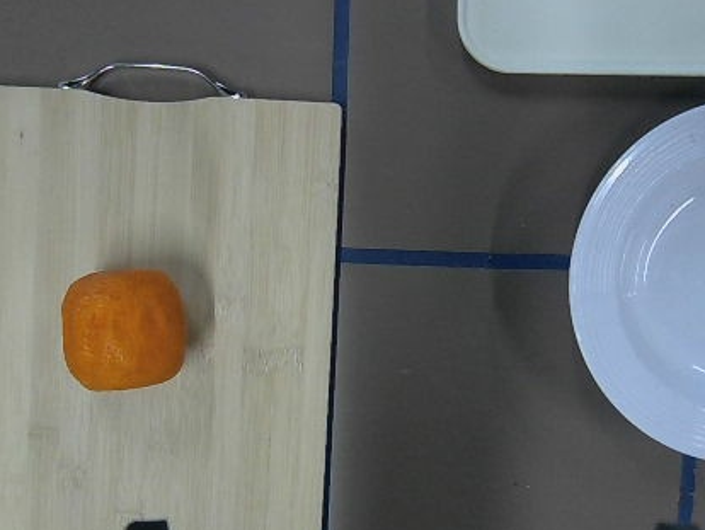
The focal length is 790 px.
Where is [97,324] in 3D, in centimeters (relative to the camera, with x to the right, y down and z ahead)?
(-14.5, 3.4, 44.4)

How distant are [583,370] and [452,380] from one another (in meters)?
0.087

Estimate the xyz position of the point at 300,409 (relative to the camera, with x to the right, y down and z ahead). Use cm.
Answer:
(-3.4, 9.4, 51.1)

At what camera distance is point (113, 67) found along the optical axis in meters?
0.500

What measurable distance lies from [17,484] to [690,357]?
446 mm

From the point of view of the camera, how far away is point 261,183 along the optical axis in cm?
50.4

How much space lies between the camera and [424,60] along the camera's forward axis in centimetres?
50.6

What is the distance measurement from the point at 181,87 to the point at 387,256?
17.0 cm

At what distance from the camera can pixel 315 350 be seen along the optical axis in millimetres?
510

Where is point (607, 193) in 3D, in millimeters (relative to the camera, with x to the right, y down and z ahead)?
(158, -44, 493)

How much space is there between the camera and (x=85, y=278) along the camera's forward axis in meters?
0.460

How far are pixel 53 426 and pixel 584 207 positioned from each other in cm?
37.4

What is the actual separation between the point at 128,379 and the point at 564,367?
277 millimetres

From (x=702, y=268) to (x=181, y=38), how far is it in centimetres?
36.5

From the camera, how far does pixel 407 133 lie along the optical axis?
20.02 inches

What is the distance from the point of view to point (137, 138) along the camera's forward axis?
0.500 metres

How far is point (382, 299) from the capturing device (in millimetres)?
514

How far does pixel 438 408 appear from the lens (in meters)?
0.518
